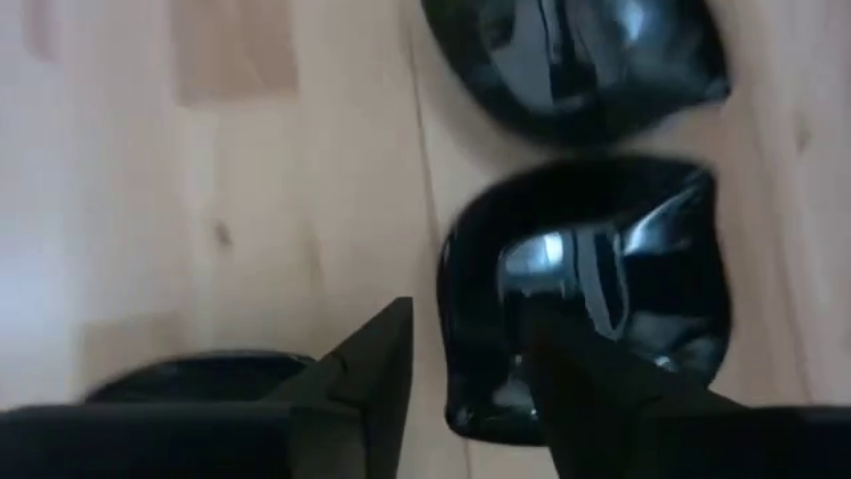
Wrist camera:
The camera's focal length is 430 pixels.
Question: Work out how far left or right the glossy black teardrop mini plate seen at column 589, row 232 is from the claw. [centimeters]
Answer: right: 3.9 cm

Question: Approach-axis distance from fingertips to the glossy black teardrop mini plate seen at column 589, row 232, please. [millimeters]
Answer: 30 mm

